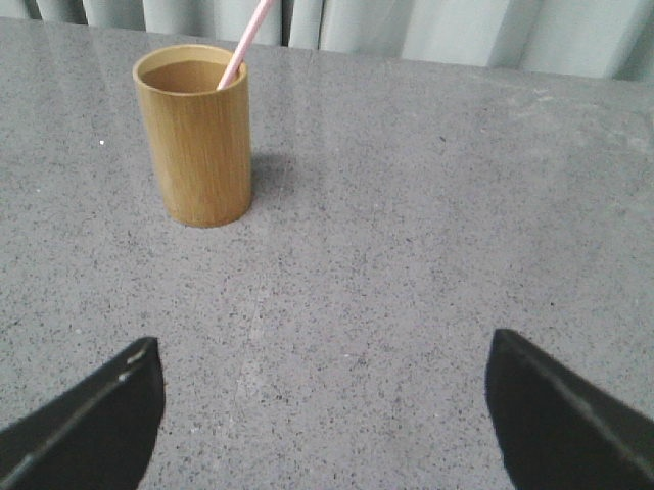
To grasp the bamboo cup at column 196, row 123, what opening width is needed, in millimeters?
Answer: 76 millimeters
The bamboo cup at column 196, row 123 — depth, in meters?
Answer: 0.362 meters
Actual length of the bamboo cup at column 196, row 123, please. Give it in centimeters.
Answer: 14.7 centimeters
